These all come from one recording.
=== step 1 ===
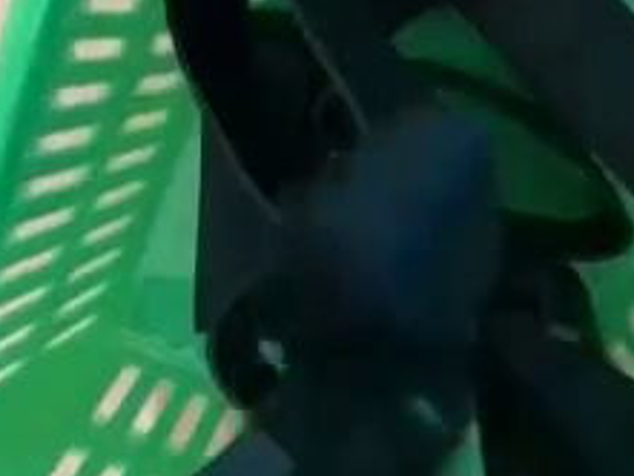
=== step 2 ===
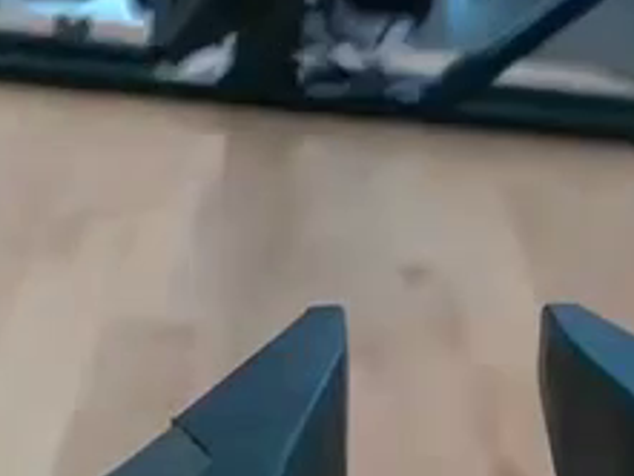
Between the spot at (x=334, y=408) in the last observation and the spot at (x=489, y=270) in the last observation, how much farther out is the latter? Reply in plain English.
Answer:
The extra depth of the spot at (x=489, y=270) in the last observation over the spot at (x=334, y=408) in the last observation is 18.3 in.
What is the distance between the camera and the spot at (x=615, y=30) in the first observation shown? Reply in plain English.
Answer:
The z-distance from the camera to the spot at (x=615, y=30) in the first observation shown is 5.3 in.
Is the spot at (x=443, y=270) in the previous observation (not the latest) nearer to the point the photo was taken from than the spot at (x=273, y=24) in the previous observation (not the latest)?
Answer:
Yep
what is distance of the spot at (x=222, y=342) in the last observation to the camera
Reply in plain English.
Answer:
The image puts the spot at (x=222, y=342) in the last observation at a depth of 18.1 in.
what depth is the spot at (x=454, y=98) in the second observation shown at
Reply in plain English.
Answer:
Relative to the camera, the spot at (x=454, y=98) in the second observation shown sits at a depth of 28.5 in.
